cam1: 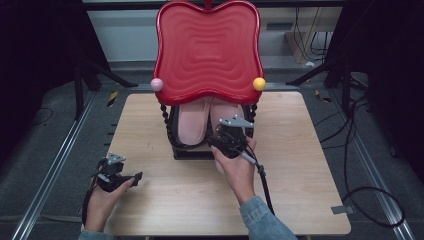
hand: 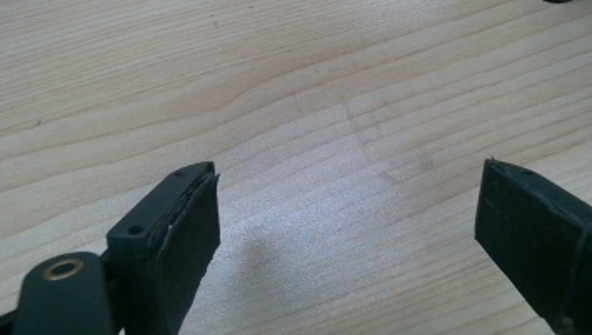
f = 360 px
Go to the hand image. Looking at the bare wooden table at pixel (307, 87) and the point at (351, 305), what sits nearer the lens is the point at (351, 305).
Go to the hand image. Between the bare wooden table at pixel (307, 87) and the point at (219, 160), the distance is 49 mm.
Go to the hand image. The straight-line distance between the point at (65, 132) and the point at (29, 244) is 46 mm.
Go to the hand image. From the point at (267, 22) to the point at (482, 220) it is 128 mm.
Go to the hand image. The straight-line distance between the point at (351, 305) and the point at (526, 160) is 88 mm.
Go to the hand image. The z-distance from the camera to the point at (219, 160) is 146 mm.
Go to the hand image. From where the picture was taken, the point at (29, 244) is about 138 mm away.
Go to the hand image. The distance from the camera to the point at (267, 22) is 170 mm.
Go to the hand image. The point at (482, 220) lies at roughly 95 mm from the camera.
